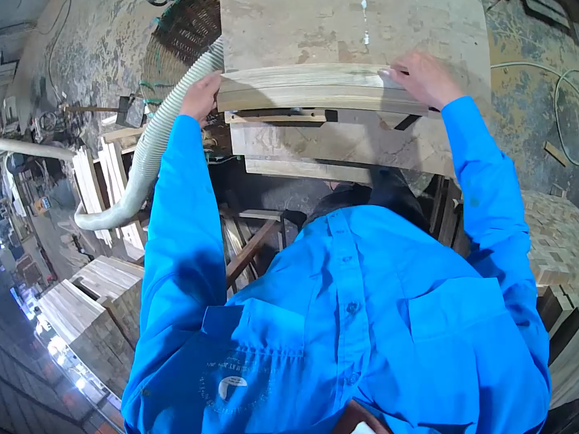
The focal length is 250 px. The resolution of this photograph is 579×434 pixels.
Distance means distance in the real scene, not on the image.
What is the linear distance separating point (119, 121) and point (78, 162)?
1.854 ft

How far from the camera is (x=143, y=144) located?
2.669 feet

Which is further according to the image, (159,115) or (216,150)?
(216,150)

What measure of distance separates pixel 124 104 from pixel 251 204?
4.879 feet

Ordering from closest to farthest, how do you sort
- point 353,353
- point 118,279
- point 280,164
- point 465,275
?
point 353,353 → point 465,275 → point 280,164 → point 118,279

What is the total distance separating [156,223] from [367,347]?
334 millimetres

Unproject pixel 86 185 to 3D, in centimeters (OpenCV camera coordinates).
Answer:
(-156.0, -26.2, 147.6)

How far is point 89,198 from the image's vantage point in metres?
1.532

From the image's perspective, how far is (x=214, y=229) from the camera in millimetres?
391

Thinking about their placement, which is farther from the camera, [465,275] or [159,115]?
[159,115]

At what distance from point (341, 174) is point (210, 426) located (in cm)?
55.0

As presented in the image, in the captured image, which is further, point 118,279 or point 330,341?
point 118,279

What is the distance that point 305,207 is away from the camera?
1597 mm

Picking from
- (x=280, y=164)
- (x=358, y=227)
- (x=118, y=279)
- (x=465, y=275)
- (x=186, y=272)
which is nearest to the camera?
(x=465, y=275)

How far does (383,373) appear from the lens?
16.8cm

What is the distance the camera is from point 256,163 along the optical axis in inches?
25.31

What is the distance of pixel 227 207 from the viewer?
1.774 meters

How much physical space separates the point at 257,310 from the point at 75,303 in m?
1.030

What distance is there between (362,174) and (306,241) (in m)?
0.256

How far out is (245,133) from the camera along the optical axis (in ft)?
1.936

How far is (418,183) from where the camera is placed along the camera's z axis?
4.196 ft

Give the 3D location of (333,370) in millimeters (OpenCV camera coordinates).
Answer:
(42, 132, 188)

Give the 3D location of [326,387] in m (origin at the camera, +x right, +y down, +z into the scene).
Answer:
(0.035, 0.142, 0.174)
